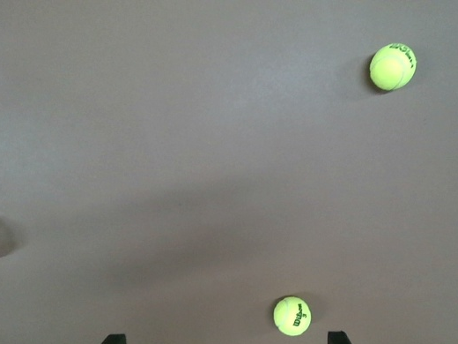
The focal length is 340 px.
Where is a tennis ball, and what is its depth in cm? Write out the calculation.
Pixel: (394, 62)
Endpoints: (383, 47), (402, 86)
Apparent size = √((402 - 383)² + (86 - 47)²) = 43 px
Physical size ≈ 6.5 cm
Depth = focal length × physical size / apparent size = 340 × 6.5 / 43 = 51.4 cm
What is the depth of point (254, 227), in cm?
62.2
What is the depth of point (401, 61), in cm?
50.2
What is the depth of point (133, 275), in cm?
64.2
